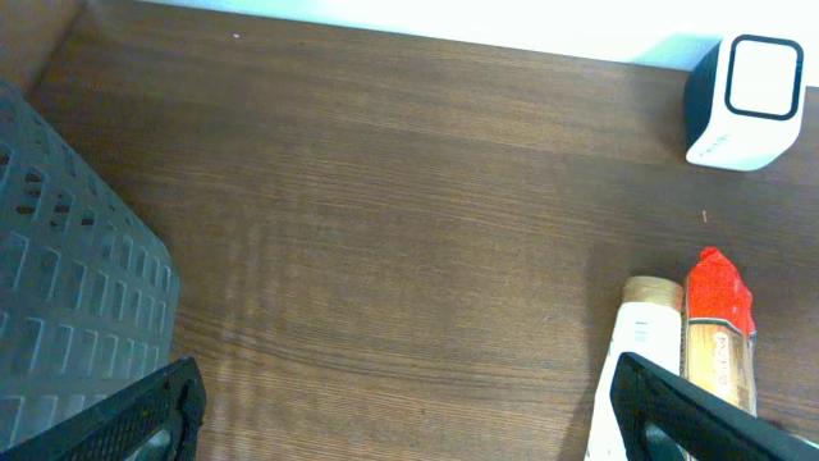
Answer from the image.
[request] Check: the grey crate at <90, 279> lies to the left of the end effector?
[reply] Yes.
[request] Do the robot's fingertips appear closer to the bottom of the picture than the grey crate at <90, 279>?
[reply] Yes.
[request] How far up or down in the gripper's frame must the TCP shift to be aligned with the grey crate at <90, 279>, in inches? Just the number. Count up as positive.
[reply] -2.8
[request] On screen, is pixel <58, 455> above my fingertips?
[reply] No.
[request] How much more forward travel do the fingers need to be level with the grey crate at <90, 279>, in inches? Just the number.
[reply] 6.0
